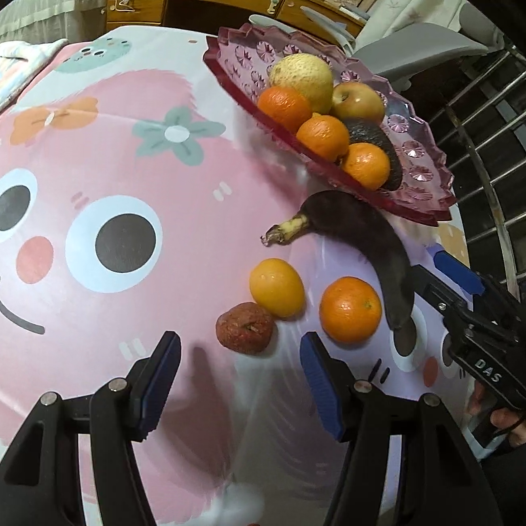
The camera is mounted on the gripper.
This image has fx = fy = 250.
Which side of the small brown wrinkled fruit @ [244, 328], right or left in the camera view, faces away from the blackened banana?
Left
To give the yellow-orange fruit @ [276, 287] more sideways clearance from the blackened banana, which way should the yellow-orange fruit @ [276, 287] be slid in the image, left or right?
Left
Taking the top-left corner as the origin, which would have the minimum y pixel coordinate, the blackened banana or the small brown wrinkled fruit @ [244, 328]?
The blackened banana
